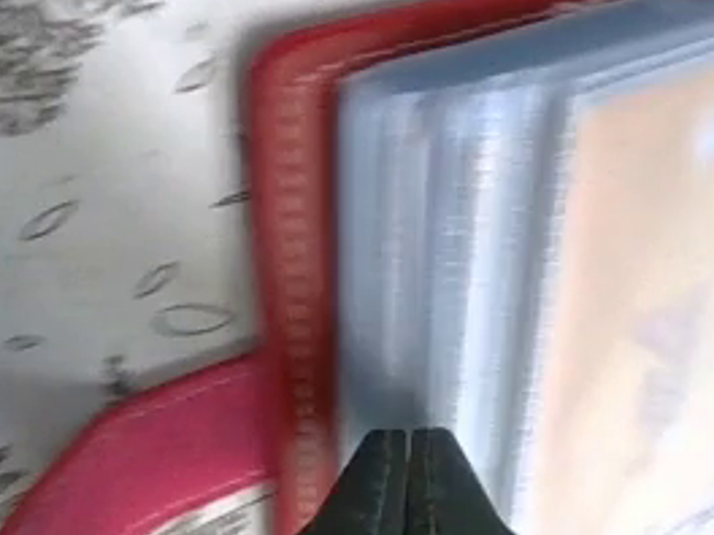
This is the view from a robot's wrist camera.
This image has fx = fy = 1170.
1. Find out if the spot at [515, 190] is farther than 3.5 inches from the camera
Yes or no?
Yes.
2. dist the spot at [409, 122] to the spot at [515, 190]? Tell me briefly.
It comes to 0.6 inches.
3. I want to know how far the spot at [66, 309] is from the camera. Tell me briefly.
5.1 inches, roughly.
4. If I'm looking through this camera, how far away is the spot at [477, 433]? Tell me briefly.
That's 5.9 inches.
